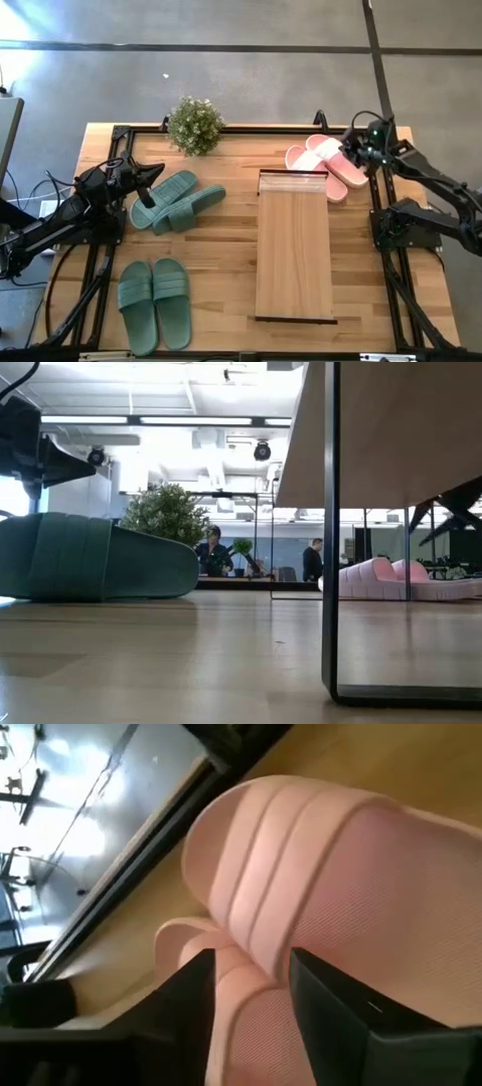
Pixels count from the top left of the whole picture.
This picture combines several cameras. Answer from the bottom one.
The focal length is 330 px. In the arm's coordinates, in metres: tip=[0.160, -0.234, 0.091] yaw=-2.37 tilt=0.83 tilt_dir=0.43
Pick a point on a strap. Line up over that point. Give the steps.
Strap: pixel (300, 865)
Going straight down, the gripper lands at: (349, 933)
Error right in the picture: about -0.020 m
Error up in the picture: about 0.033 m
Picture right, in the arm's axes = (cos(yaw), sin(yaw)) = (cos(-2.37), sin(-2.37)) = (-0.717, -0.697)
Picture up, in the arm's axes = (-sin(yaw), cos(yaw)) = (0.697, -0.717)
Move = error right * picture right + error up * picture up = -0.020 * (-0.717, -0.697) + 0.033 * (0.697, -0.717) = (0.037, -0.010) m
Goal = tip + move = (0.160, -0.234) + (0.037, -0.010) = (0.197, -0.244) m
Length of the move = sqrt(0.037^2 + (-0.010)^2) = 0.038 m
Lined up before moving (within 0.02 m)? 0.038 >= 0.02, so no
